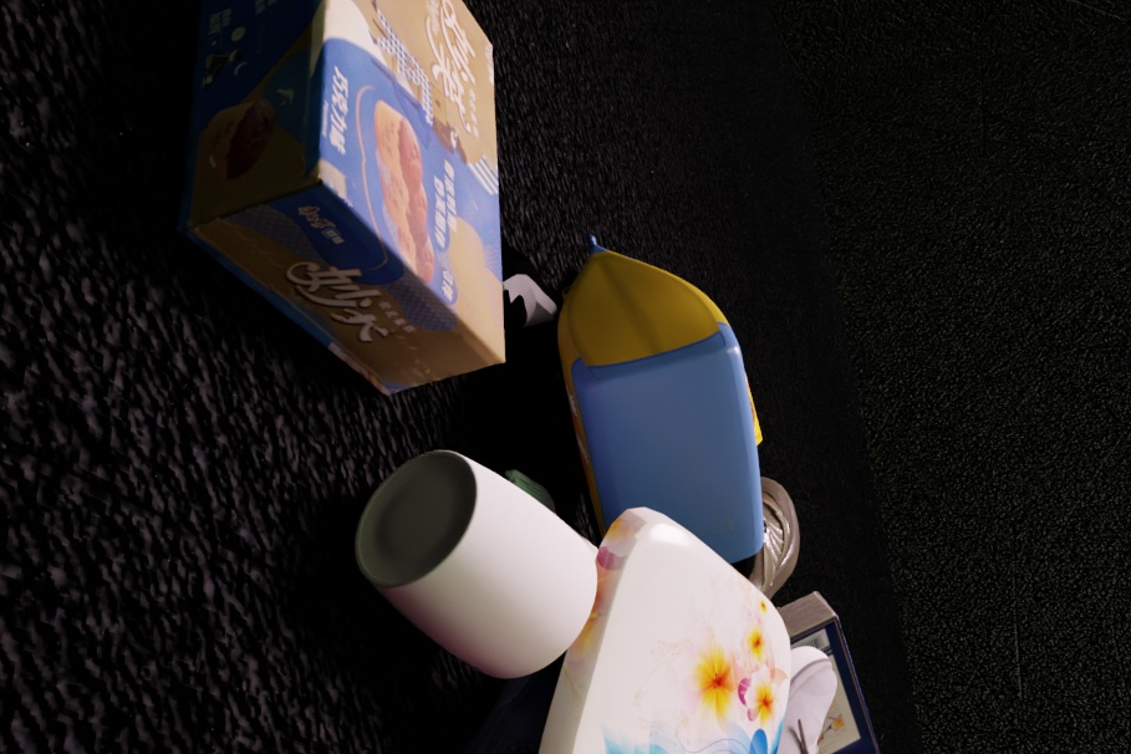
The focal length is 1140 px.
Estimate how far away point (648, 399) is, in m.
0.699
